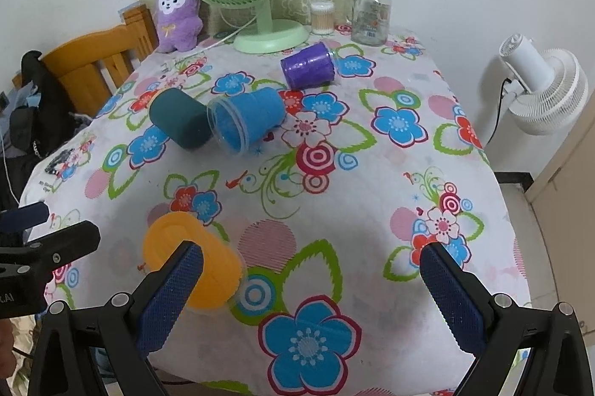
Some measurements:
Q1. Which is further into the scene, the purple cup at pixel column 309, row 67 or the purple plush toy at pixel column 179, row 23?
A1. the purple plush toy

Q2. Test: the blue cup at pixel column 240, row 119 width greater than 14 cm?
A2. no

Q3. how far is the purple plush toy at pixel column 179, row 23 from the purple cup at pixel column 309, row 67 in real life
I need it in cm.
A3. around 40.2 cm

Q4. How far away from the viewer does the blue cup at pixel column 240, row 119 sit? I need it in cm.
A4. around 27.5 cm

